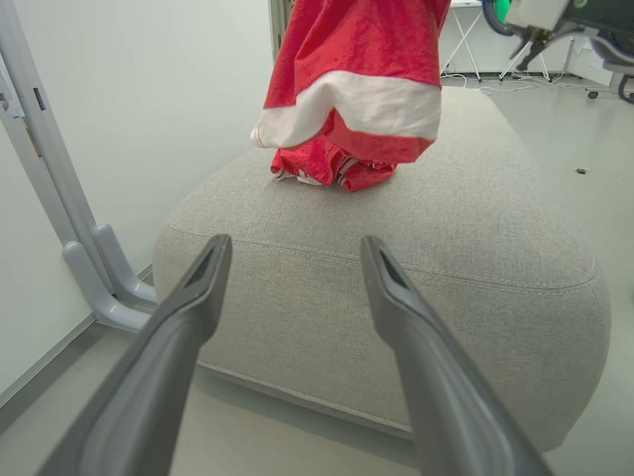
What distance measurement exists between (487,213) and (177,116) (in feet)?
2.259

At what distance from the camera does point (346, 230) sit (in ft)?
1.158

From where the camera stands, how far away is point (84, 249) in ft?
1.800

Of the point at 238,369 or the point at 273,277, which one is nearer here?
the point at 273,277

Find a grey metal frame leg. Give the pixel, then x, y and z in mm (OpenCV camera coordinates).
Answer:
(88, 264), at (-414, 48, 550)

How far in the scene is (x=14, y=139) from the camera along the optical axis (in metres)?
0.421

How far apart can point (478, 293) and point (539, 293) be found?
0.049m

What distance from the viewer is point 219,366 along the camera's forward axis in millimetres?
447

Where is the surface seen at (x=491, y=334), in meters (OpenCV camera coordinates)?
(0.154, 0.086, 0.303)

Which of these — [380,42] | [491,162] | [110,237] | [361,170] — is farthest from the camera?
[110,237]

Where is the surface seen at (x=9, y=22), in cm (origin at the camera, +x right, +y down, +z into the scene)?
(-42.8, -30.2, 38.6)

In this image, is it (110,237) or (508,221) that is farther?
(110,237)

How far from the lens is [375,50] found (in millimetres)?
215

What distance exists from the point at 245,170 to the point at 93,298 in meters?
0.390

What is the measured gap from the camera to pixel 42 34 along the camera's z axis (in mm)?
429

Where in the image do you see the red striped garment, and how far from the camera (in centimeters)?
(332, 169), 38.2 centimeters

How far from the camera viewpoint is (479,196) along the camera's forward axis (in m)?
0.375

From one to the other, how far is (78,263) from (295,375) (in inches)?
17.10

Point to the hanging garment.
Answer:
[365, 65]

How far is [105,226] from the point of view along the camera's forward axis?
0.583 m

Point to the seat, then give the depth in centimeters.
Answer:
(471, 225), 34.0 centimeters
